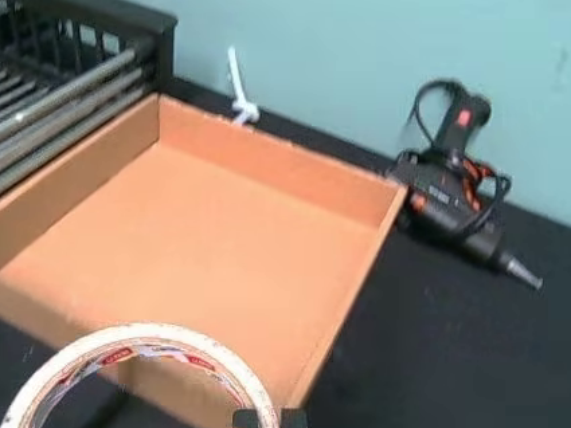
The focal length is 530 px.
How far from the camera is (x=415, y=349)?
0.30m

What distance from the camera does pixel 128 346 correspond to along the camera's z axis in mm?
186

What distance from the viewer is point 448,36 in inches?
15.88

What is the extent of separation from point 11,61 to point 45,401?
391 millimetres

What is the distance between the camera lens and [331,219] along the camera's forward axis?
38.2 centimetres

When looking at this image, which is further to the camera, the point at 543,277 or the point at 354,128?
the point at 354,128

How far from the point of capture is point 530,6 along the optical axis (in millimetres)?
371

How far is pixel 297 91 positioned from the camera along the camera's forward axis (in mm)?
479

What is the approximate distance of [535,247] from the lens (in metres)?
0.39

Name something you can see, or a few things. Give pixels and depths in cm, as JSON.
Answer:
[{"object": "tape", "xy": [151, 338], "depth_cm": 18.7}]

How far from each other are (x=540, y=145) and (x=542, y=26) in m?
0.09

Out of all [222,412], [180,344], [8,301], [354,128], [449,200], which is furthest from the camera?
[354,128]

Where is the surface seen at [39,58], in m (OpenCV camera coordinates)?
(-0.212, -0.134, 0.455)

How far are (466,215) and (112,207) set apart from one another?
0.24 meters

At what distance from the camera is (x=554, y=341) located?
32.6 centimetres

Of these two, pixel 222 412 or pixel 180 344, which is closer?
pixel 180 344

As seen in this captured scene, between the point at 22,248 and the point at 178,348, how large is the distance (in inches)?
6.96

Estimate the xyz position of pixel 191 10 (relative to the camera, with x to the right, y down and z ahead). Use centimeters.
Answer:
(-8.5, -18.3, 48.7)
